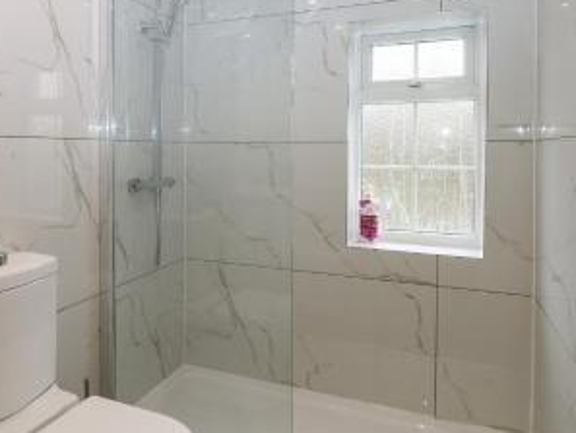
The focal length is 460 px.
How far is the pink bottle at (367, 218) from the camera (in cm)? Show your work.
Edges: (369, 195), (368, 242)
Real size ≈ 22.6 cm
Size in the image = √((369 − 368)² + (242 − 195)²) = 47 px
Depth = focal length × real size ÷ size in the image = 460 × 22.6 ÷ 47 = 221.2 cm
